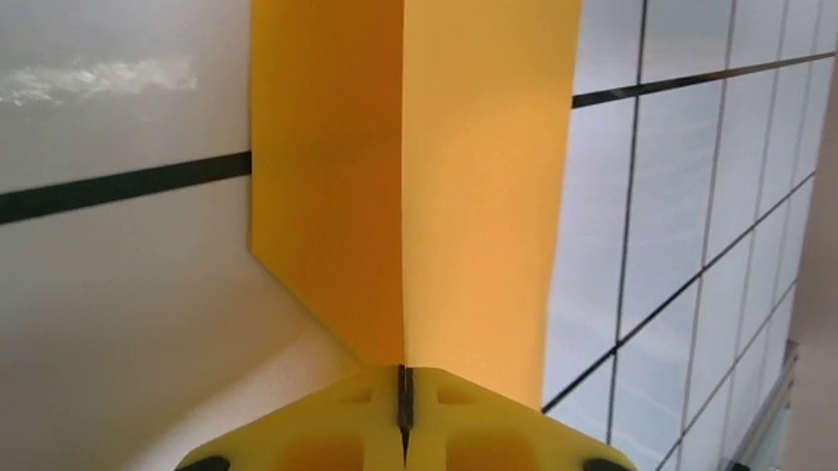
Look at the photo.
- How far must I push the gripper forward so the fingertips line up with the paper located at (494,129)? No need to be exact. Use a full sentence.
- Along where the gripper points, the separation between its tips and the paper located at (494,129) is 0.06 m.
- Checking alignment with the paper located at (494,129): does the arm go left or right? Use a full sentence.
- To bring the tool in line with the paper located at (494,129), nudge it right.
